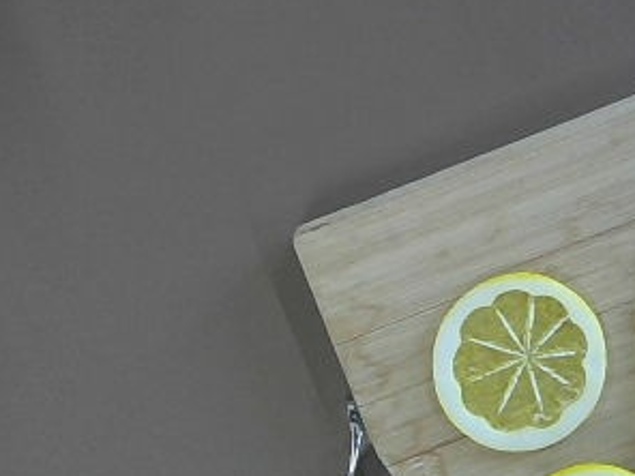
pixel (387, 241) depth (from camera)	32.9 centimetres.
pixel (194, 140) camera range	34.8 centimetres.
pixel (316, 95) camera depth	34.3 centimetres.
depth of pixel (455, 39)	33.7 centimetres.
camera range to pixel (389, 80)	34.0 centimetres.
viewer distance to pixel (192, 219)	35.0 centimetres.
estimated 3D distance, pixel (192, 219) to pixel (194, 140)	2.7 centimetres.
